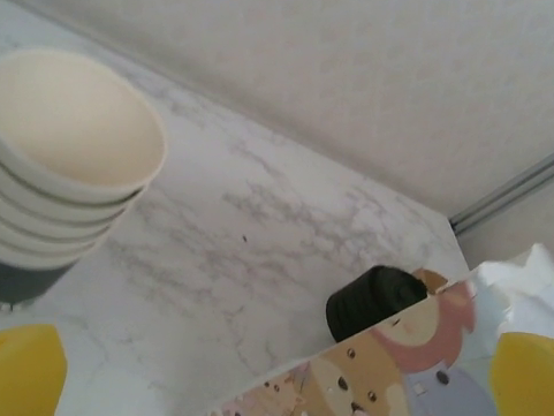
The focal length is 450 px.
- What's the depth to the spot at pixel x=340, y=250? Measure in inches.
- 24.3 in
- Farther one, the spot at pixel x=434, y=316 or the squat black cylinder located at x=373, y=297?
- the squat black cylinder located at x=373, y=297
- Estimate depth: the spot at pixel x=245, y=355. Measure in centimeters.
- 42.3 cm
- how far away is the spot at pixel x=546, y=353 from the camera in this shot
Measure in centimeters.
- 7.9 cm
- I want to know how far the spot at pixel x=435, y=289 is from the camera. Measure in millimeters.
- 654 mm
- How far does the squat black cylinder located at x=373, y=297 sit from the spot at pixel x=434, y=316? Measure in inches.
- 11.6 in
